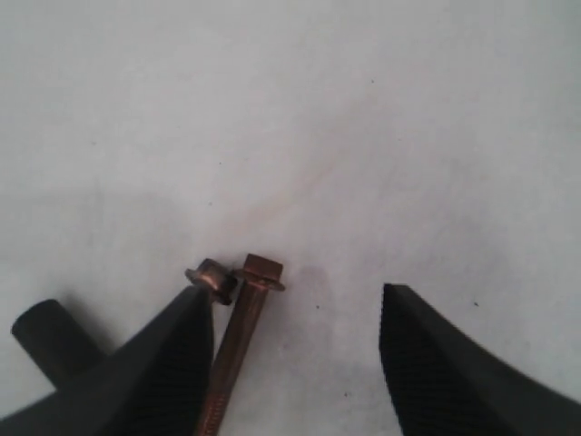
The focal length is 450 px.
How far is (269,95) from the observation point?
0.179 metres

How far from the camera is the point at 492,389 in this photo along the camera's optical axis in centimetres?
7.1

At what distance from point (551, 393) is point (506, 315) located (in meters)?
0.089

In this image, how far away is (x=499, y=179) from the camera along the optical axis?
0.165m

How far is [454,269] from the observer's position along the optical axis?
0.157 metres

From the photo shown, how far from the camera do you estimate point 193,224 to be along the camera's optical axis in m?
0.167

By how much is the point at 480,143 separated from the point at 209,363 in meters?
0.123

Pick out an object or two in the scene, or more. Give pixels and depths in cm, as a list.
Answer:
- loose sleeve (41, 339): 14.5 cm

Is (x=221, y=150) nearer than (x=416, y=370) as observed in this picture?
No

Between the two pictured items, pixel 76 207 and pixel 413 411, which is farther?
pixel 76 207

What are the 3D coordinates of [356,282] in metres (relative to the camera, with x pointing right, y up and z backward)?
(0.023, -0.029, -0.158)

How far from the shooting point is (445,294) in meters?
0.155

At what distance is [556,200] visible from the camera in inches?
6.36

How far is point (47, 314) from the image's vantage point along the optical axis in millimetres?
151

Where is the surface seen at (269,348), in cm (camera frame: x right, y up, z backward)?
(-0.8, -5.1, -15.4)

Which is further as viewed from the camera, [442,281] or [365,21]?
[365,21]

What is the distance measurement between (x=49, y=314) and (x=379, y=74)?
148mm
